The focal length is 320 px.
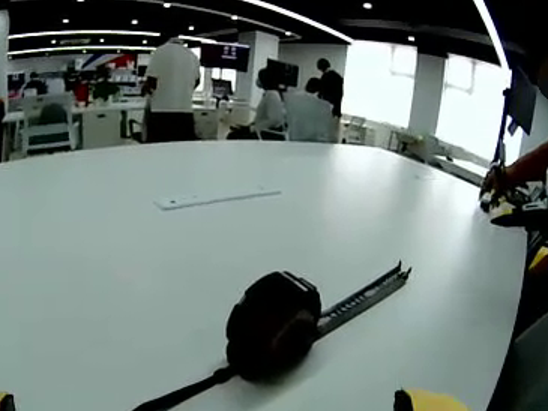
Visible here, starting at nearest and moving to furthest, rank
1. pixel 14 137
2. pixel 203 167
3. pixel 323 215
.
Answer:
pixel 323 215 < pixel 203 167 < pixel 14 137

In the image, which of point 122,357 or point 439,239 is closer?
point 122,357

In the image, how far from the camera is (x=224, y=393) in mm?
219

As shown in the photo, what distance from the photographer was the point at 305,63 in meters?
7.000

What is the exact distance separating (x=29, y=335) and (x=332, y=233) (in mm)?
483

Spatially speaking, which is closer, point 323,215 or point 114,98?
point 323,215

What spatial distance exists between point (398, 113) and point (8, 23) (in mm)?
7150

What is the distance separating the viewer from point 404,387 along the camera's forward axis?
25.0 centimetres

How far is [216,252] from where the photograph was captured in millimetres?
428

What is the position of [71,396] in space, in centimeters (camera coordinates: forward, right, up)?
(17.5, -15.2, -14.5)

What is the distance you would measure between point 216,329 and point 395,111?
643.9 centimetres

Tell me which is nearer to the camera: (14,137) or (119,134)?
(14,137)

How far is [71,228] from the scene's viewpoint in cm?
41.6

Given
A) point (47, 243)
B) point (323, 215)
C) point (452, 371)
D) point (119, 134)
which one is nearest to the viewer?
point (452, 371)

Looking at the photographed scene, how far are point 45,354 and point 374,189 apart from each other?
2.892 feet

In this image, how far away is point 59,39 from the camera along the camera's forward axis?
4.888 m

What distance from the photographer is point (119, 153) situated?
881mm

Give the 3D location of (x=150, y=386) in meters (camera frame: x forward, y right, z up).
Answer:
(0.209, -0.094, -0.143)

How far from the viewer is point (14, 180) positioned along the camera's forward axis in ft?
1.900

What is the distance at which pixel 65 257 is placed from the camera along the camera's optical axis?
347 millimetres

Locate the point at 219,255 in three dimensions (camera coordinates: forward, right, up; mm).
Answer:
(423, -73, -68)

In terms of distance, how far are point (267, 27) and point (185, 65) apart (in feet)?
15.029

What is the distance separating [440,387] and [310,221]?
388 millimetres
